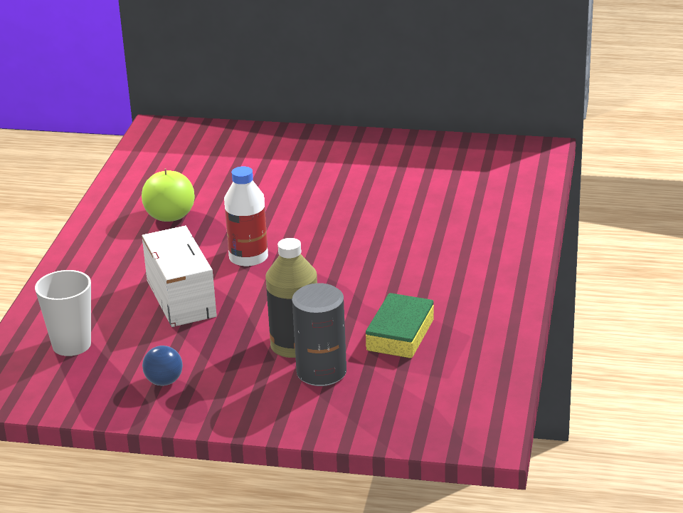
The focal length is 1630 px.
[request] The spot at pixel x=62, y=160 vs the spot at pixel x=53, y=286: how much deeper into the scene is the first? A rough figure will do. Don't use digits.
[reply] six feet
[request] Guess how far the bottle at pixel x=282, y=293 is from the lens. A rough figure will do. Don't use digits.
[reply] seven feet
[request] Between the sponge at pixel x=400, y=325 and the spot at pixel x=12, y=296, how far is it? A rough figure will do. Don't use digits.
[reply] five feet
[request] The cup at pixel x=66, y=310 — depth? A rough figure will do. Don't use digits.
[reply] seven feet
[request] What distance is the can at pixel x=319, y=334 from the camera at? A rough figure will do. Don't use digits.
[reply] seven feet
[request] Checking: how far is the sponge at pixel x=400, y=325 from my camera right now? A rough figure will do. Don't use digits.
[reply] seven feet
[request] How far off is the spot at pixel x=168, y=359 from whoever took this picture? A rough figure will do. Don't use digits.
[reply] seven feet
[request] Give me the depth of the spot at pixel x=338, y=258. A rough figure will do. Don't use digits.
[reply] eight feet
